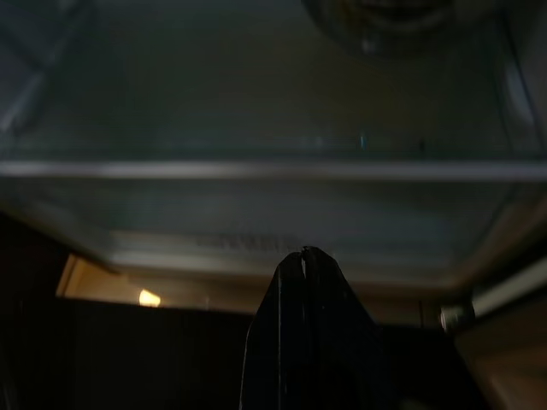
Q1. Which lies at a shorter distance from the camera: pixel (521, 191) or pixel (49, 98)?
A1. pixel (521, 191)

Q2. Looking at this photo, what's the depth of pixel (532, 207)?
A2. 10.5 inches

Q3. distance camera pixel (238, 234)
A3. 18.0 inches

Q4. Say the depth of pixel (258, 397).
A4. 2.4 inches

